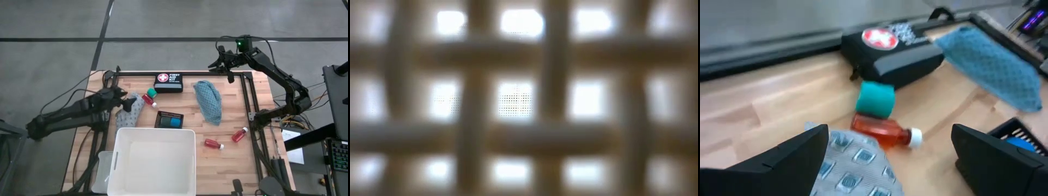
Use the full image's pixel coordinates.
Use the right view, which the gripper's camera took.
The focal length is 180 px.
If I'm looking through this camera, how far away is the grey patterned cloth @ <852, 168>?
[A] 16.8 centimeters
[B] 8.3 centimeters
A
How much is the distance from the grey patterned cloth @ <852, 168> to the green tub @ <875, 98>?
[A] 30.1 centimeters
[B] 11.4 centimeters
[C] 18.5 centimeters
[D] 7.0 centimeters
B
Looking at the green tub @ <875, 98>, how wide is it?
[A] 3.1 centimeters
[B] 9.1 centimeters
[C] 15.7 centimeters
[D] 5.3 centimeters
D
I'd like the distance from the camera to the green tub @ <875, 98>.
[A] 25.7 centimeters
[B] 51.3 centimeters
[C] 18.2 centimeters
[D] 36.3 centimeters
A
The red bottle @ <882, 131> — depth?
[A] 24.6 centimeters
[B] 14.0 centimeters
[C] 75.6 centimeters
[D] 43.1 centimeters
A
